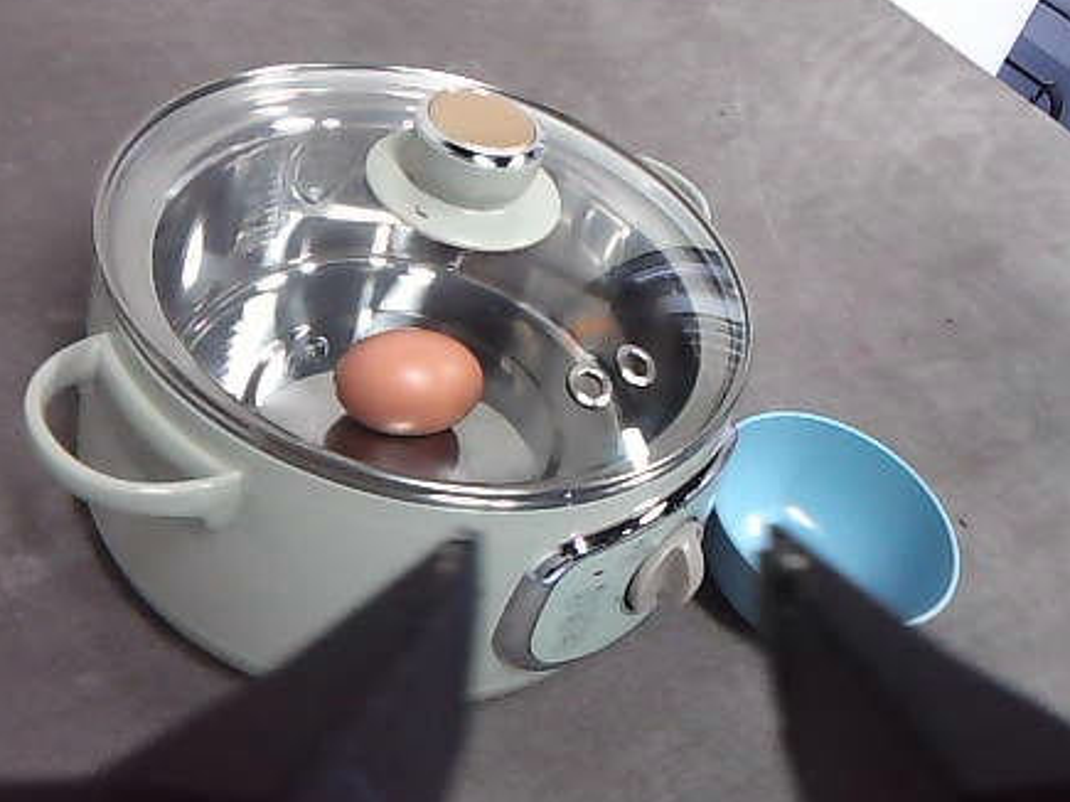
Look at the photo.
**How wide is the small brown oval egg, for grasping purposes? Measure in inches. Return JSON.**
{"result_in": 2.4}

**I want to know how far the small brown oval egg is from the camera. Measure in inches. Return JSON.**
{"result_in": 18.1}

